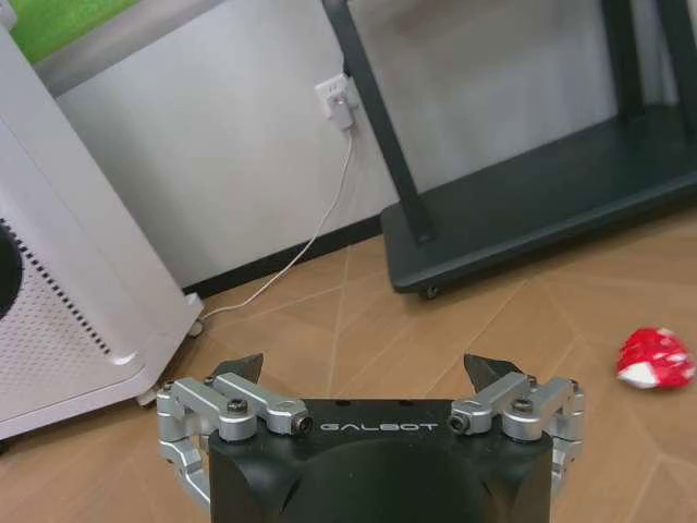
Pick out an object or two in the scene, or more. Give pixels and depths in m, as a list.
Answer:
- wall socket [337, 99]: 1.049 m
- red wad [652, 357]: 0.464 m

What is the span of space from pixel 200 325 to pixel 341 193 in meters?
0.52

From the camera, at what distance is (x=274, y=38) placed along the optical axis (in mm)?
1023

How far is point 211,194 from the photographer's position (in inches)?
47.94

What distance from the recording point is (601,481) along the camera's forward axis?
422 millimetres

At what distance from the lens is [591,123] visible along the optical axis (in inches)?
41.10

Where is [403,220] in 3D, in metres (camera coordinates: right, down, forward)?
(0.141, -0.103, 1.008)

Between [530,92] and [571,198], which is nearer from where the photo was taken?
[571,198]

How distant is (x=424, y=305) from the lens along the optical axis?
0.83m

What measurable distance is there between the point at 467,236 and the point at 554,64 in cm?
52.8

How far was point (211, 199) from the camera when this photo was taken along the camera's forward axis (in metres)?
1.23

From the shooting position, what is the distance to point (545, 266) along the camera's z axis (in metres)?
0.78

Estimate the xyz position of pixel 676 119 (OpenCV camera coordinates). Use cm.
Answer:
(67.7, -29.5, 86.0)

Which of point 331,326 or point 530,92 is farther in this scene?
point 530,92

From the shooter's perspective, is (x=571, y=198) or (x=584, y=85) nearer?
(x=571, y=198)

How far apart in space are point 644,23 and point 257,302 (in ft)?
3.59

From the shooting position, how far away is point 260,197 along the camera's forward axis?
1.21 metres

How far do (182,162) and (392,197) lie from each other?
59.2 centimetres
